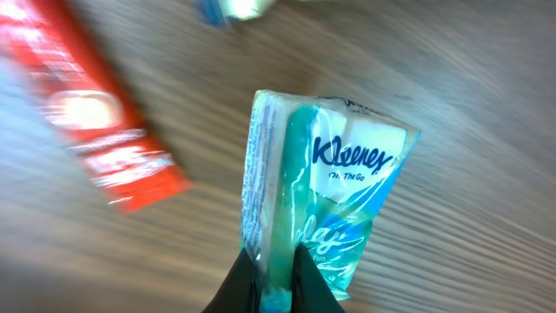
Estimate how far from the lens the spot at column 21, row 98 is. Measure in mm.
Depth: 110 millimeters.
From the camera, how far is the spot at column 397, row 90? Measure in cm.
Around 12.6 centimeters.
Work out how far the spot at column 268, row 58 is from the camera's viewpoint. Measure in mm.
I'd estimate 113 millimeters.
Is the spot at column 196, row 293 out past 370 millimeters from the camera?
no
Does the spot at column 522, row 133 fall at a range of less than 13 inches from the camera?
yes
